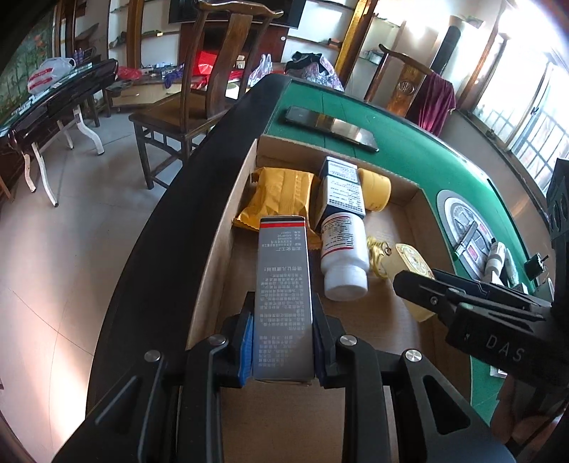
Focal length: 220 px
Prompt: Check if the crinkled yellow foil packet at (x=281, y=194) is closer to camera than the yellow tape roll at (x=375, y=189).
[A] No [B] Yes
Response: B

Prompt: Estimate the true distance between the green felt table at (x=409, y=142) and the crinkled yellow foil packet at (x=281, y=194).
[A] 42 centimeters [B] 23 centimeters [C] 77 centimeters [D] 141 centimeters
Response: A

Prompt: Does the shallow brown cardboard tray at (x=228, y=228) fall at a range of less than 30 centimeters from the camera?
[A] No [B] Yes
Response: B

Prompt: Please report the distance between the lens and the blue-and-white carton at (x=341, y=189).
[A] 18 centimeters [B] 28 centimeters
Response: A

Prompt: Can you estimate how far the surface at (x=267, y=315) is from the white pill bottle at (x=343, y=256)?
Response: 7 centimeters

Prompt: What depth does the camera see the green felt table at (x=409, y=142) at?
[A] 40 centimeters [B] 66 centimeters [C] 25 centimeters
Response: A

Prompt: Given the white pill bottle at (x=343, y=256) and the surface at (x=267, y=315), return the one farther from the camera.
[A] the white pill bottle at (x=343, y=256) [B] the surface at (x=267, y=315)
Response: A

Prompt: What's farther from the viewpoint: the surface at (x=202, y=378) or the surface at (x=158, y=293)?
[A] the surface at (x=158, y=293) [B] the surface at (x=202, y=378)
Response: A

